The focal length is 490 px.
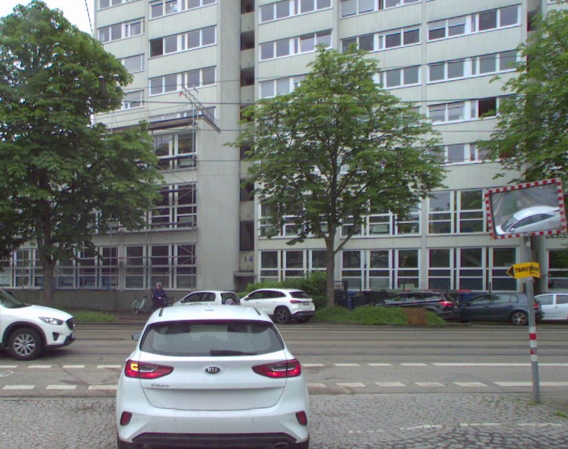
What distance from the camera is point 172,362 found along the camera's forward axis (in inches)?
155

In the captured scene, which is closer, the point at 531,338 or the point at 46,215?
the point at 531,338

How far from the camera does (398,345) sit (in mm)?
14161

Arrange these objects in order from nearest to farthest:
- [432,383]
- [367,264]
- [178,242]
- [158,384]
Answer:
[158,384] → [432,383] → [178,242] → [367,264]

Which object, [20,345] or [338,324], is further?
[338,324]

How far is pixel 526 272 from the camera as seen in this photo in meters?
7.94

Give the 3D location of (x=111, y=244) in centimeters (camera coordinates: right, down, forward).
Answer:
(-1145, 118, 3069)

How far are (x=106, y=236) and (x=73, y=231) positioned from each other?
9979 millimetres

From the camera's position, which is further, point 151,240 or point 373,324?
point 151,240

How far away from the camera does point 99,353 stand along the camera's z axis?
1061cm

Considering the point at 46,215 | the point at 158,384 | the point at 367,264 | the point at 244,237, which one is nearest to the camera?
the point at 158,384

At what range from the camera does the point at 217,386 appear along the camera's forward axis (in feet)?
13.1

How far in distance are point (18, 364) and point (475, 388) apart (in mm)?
8501

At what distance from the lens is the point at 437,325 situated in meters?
22.2

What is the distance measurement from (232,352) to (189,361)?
381mm

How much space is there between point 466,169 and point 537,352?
29391 mm

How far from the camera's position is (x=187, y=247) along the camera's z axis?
3383 centimetres

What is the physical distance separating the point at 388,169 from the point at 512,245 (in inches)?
637

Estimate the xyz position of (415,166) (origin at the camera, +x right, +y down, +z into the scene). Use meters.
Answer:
(4.92, -2.19, 21.77)

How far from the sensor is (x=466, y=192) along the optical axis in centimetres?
3743

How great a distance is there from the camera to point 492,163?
116 ft

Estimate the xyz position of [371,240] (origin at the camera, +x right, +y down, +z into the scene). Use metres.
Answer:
(5.62, 1.24, 36.28)

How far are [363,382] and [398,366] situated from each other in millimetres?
1832
